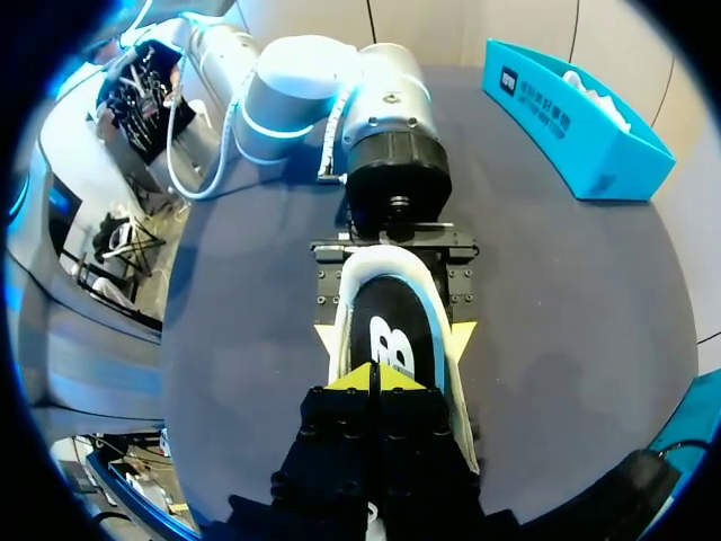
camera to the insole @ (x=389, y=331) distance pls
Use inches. about 4.4 in
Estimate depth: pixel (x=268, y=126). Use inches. about 8.2 in
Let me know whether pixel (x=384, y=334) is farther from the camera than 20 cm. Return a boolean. false
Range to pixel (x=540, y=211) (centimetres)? about 24.2 cm
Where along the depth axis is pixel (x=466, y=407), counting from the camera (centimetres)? about 17.6 cm
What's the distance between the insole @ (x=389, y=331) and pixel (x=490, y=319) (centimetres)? about 13.7 cm
